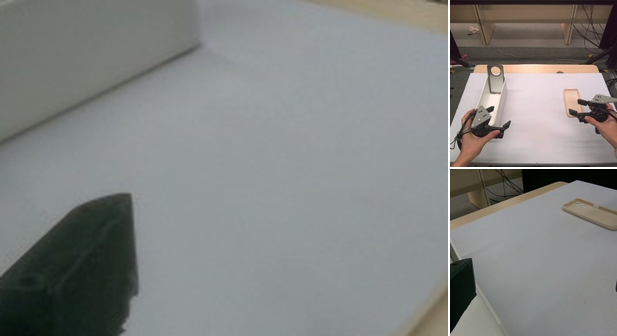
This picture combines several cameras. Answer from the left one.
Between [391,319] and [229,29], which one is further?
[229,29]

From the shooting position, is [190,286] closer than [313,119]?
Yes

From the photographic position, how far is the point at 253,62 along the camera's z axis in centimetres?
41.3

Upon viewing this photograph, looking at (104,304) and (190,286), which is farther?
(190,286)

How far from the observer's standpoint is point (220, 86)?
1.287 feet

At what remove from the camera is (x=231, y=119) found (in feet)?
1.16

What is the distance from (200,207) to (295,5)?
29.1cm

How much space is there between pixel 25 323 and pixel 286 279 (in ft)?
0.60

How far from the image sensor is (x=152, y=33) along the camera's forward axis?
0.42 metres

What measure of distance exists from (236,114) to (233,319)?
0.565 ft

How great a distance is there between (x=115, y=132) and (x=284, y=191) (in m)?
0.15

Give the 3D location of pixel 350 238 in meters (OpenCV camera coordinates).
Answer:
(0.067, 0.037, 0.246)

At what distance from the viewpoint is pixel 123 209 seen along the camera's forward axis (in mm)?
90

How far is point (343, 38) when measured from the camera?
419mm

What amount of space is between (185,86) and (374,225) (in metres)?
0.21

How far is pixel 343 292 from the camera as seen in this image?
222mm

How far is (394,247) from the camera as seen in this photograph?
23.6 centimetres

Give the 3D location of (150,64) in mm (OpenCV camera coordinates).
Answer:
(-63, -90, 428)

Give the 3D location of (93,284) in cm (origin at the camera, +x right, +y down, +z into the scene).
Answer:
(-2.0, 1.8, 7.5)

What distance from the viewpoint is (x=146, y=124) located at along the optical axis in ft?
1.21

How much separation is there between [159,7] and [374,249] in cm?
27.7

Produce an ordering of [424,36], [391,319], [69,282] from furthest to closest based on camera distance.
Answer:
1. [424,36]
2. [391,319]
3. [69,282]

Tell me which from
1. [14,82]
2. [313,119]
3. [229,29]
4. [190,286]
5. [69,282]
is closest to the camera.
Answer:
[69,282]
